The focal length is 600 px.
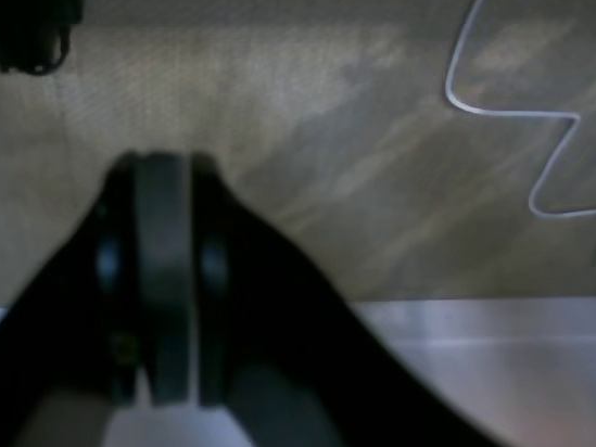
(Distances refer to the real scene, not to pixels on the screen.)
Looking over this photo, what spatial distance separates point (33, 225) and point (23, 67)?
0.342 m

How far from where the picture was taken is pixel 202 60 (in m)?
0.768

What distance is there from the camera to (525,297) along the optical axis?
1387 mm

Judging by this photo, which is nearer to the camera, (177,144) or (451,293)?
(177,144)

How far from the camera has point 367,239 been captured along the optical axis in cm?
111.8

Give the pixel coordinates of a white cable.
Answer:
[476,14]

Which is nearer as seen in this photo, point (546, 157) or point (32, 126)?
point (32, 126)

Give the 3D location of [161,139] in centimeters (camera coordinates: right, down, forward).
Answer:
(-20.1, -12.2, 84.9)

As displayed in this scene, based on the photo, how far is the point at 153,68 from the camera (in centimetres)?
76.0

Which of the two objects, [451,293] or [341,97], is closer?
[341,97]

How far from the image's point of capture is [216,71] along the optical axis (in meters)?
0.784

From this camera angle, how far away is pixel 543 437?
1.252 m

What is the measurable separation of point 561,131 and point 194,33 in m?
0.593

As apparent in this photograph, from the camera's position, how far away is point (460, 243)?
46.54 inches

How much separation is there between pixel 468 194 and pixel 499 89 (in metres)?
0.222

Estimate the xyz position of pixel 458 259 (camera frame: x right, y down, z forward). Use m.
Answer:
(0.298, 0.072, 1.227)

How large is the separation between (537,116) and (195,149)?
507 mm

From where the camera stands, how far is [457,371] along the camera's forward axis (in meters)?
1.274
